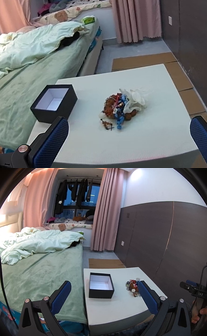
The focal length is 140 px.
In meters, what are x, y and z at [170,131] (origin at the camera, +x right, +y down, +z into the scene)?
(0.146, 0.110, 0.287)

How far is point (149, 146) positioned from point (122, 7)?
5.581ft

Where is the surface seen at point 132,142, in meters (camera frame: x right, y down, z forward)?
(0.060, 0.130, 0.298)

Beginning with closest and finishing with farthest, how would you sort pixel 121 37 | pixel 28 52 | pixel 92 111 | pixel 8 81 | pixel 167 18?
pixel 92 111, pixel 8 81, pixel 28 52, pixel 167 18, pixel 121 37

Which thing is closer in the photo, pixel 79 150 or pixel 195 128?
pixel 195 128

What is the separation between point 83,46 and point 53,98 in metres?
0.641

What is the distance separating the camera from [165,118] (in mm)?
322

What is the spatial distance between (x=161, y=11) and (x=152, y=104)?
5.510ft

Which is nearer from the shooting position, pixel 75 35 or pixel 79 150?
pixel 79 150

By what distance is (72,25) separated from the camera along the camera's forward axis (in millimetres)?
1039

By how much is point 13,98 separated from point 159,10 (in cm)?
181.9

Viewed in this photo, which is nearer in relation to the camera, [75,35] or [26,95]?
[26,95]

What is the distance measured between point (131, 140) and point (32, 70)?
700mm

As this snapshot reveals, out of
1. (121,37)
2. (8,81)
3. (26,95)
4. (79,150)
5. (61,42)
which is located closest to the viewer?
(79,150)

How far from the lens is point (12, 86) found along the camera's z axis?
0.679 meters

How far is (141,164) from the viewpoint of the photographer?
26.1 centimetres

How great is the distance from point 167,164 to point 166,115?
0.123m

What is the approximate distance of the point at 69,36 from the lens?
3.261 feet

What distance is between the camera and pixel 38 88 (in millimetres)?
595

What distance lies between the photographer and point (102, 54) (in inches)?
73.56

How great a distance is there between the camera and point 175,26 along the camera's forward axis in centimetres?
120.5

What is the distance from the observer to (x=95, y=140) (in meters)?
0.329

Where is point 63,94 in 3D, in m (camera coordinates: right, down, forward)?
(-0.138, 0.035, 0.480)
